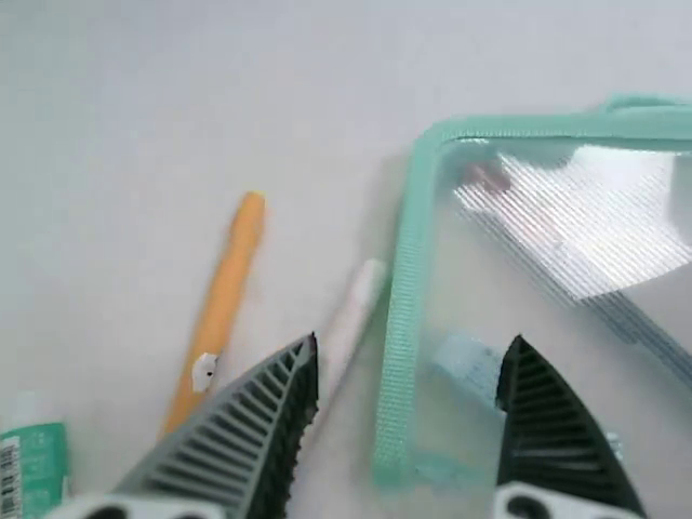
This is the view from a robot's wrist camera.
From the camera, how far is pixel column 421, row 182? The depth is 7.0 inches.
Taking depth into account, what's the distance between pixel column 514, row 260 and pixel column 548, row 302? About 0.8 inches, straight-line.
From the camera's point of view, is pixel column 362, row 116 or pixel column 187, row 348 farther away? My answer is pixel column 362, row 116.
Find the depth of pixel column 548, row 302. That's 6.9 inches.
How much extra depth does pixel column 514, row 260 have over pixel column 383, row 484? 1.1 inches behind.
